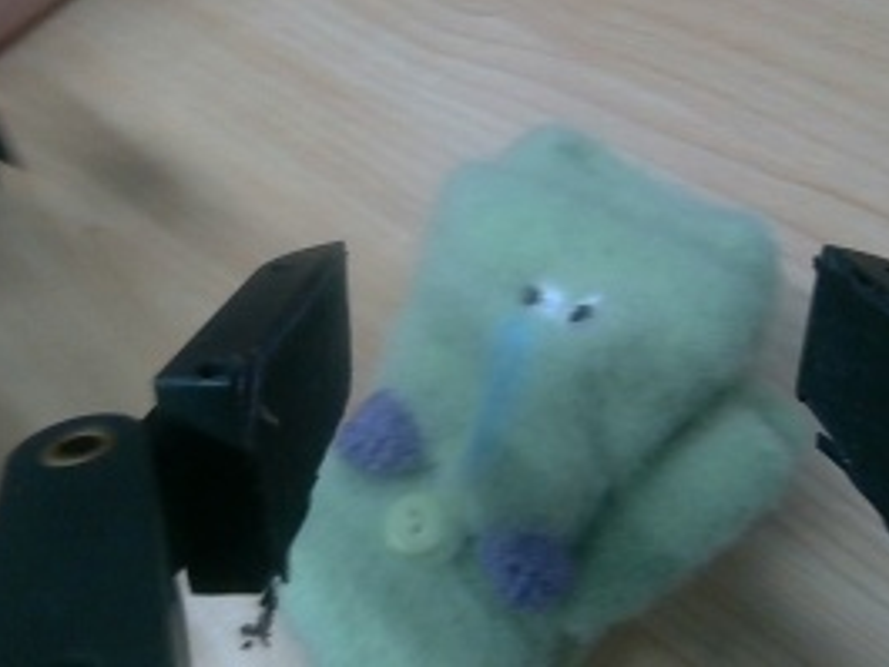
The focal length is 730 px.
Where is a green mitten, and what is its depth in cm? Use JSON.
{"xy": [561, 454], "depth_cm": 10.0}
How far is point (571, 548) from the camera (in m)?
0.100
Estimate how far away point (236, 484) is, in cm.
6.6
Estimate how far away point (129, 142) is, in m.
0.232
